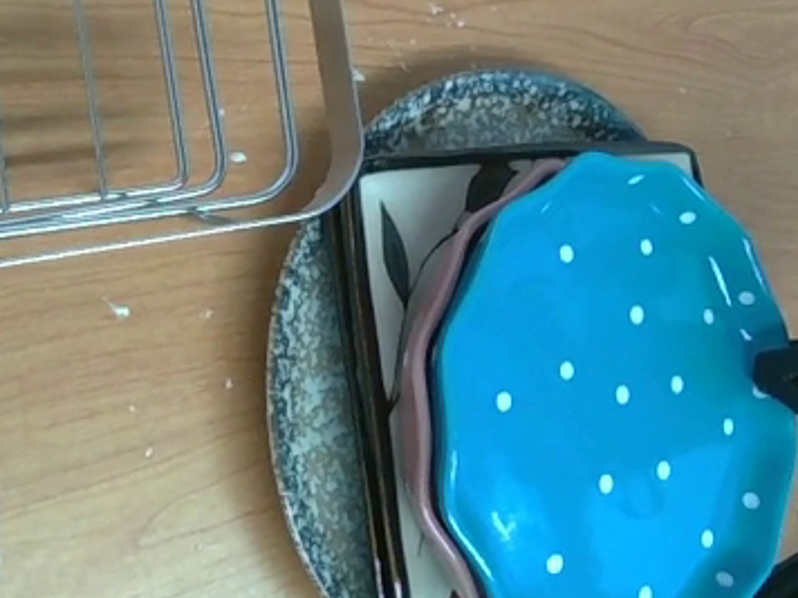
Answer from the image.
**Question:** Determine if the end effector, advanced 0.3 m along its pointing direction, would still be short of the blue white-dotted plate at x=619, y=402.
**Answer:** Nope

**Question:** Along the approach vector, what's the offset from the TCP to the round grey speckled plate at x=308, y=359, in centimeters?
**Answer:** Moving straight along its axis, the tool tip reaches the level of the round grey speckled plate at x=308, y=359 after 19.9 cm.

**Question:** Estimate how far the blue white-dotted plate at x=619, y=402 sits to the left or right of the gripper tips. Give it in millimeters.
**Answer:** The lateral shift required before the jaws line up with the blue white-dotted plate at x=619, y=402 is 88 mm right.

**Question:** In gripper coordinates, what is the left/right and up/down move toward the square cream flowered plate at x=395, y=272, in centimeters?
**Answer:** To center the square cream flowered plate at x=395, y=272 on the tool axis, the gripper moves 0.1 cm left and 9.6 cm down.

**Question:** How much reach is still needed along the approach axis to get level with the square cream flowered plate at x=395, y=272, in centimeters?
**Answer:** Along where the gripper points, the separation between its tips and the square cream flowered plate at x=395, y=272 is 21.2 cm.

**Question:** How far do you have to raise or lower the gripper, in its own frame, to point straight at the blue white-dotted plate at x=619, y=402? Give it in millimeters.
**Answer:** The up/down offset of the blue white-dotted plate at x=619, y=402 from the tool axis, in the gripper's frame, is 152 mm down.

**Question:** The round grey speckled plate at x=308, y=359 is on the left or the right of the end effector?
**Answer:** In the photo, the round grey speckled plate at x=308, y=359 is found to the left of the gripper.

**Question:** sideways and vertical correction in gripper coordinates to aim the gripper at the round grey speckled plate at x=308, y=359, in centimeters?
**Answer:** Aligning the claw with the round grey speckled plate at x=308, y=359 in the gripper frame takes 3.3 cm left and 12.6 cm down.

